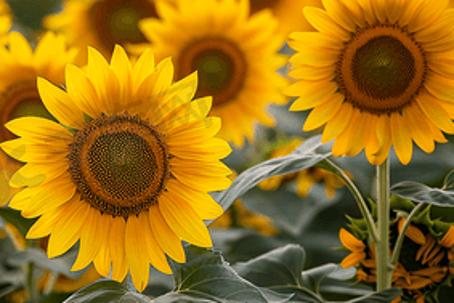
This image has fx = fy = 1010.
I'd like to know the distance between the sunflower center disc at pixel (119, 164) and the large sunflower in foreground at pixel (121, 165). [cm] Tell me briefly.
Estimated: 0.2 cm.
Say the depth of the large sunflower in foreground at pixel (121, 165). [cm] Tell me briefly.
The camera is 81.2 cm from the large sunflower in foreground at pixel (121, 165).
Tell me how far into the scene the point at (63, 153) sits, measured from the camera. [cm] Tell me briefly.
Depth: 82.5 cm.
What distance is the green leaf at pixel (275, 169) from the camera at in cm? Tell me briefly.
The depth is 86.7 cm.
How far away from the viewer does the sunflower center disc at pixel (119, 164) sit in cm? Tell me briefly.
81.1 cm or so.
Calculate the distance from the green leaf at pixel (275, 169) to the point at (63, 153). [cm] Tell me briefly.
Somewhere around 18.6 cm.
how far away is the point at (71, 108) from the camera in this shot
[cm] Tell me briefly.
Estimated at 81.7 cm.
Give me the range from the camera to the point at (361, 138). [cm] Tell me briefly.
Roughly 85.8 cm from the viewpoint.
